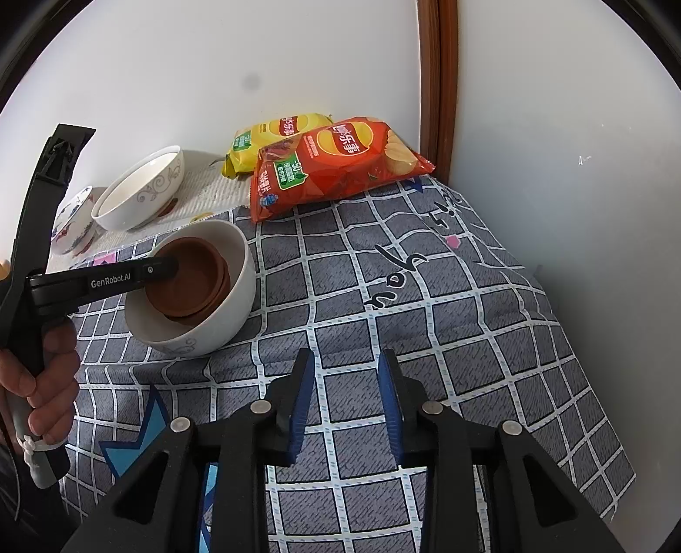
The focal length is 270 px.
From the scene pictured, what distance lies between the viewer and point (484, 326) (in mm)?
184

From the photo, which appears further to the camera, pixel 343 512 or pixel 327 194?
pixel 327 194

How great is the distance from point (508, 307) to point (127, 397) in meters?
0.35

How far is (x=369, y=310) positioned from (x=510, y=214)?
0.30 meters

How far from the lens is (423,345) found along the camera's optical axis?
0.603 ft

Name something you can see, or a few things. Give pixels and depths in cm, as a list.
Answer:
- white bowl (236, 297): 17.1 cm

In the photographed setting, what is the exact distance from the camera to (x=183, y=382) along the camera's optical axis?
0.18 metres

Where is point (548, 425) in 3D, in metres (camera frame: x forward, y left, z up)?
(0.125, -0.147, -0.104)

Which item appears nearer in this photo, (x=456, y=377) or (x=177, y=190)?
(x=456, y=377)

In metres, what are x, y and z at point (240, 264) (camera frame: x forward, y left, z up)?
(0.207, 0.081, 0.010)

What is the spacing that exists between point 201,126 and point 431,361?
0.52 meters

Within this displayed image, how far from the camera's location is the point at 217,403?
6.77 inches

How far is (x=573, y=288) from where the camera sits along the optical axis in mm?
231

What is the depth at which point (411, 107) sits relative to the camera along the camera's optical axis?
0.44 meters

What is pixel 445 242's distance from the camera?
0.24m

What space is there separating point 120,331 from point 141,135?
15.46 inches

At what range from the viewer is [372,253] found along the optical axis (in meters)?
0.24
